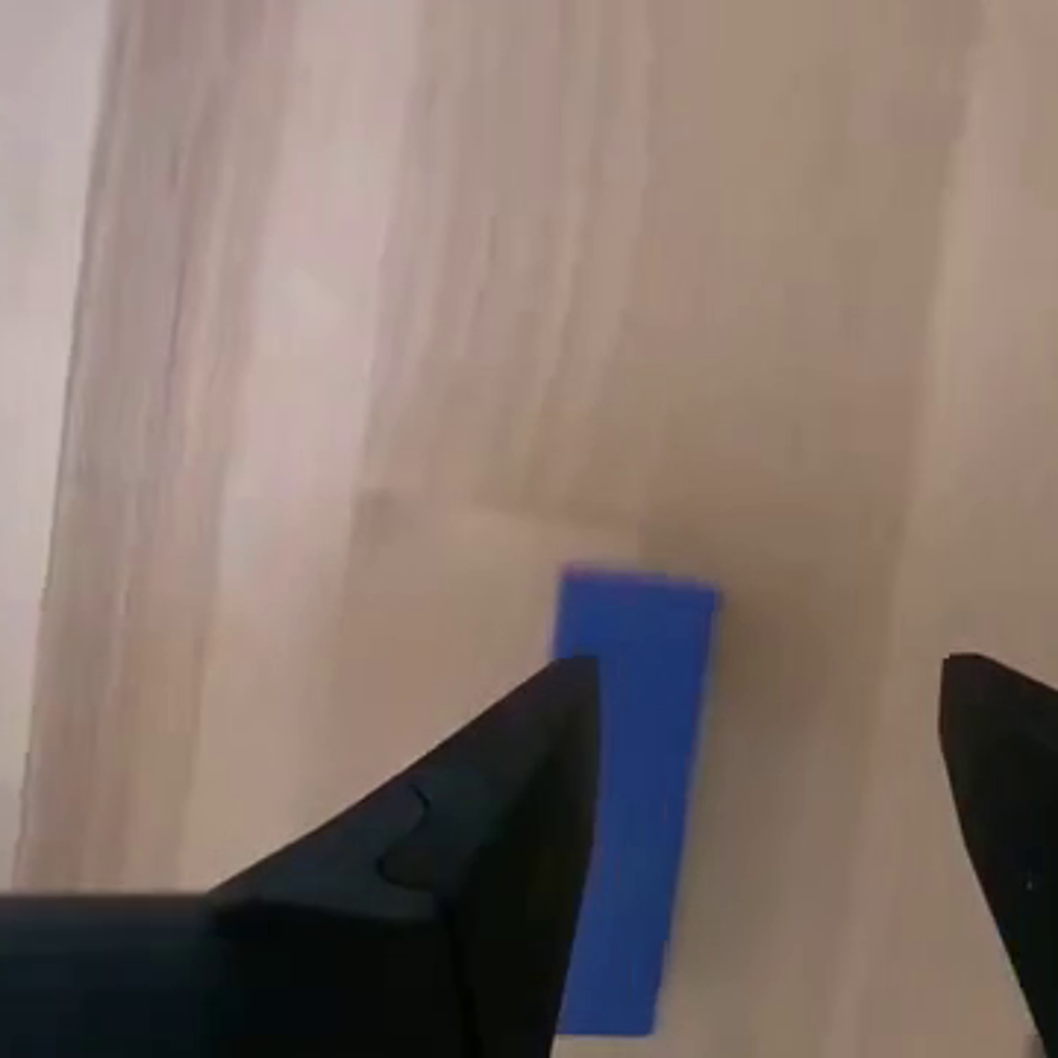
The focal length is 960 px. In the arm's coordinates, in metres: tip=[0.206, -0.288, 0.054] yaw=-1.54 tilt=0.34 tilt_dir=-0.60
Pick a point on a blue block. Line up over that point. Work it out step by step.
Blue block: pixel (630, 615)
Going straight down, the gripper lands at: (667, 625)
Error right in the picture ≈ -0.010 m
Error up in the picture ≈ 0.005 m
Picture right, in the arm's axes = (cos(yaw), sin(yaw)) = (cos(-1.54), sin(-1.54)) = (0.031, -1.000)
Picture up, in the arm's axes = (-sin(yaw), cos(yaw)) = (1.000, 0.031)
Move = error right * picture right + error up * picture up = -0.010 * (0.031, -1.000) + 0.005 * (1.000, 0.031) = (0.005, 0.010) m
Target = tip + move = (0.206, -0.288) + (0.005, 0.010) = (0.211, -0.278) m
Distance to move = sqrt(0.005^2 + 0.010^2) = 0.011 m
Lined up before the move (within 0.02 m)? 0.011 < 0.02, so yes
